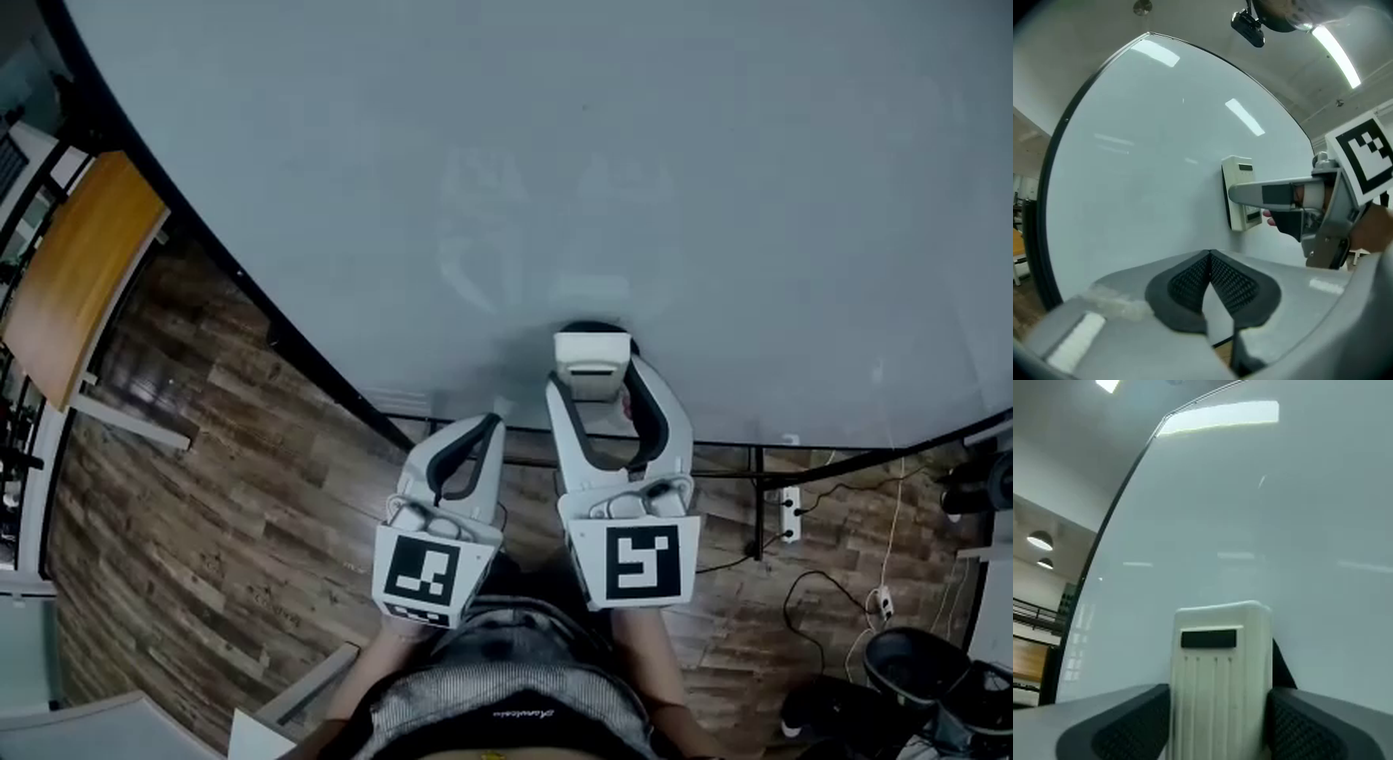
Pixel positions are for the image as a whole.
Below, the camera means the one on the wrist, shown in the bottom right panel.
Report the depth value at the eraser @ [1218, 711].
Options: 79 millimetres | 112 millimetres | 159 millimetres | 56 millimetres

79 millimetres

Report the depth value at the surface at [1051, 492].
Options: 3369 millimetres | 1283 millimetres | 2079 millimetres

2079 millimetres

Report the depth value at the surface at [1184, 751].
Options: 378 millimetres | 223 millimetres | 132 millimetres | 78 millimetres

78 millimetres

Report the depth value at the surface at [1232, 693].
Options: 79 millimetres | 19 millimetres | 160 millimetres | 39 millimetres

79 millimetres

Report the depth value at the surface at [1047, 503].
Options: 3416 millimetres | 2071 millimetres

2071 millimetres

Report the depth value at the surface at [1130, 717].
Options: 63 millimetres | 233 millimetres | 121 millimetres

63 millimetres

